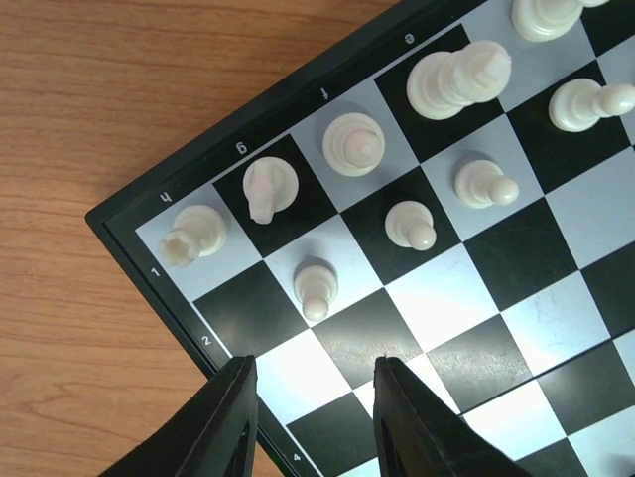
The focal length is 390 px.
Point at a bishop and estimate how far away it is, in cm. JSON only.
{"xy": [354, 144], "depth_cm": 9.7}
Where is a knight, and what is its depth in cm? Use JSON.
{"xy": [269, 187], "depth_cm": 10.4}
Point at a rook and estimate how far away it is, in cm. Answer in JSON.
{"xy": [191, 235], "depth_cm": 11.0}
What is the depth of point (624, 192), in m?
0.131
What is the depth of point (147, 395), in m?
0.171
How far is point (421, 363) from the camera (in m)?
0.148
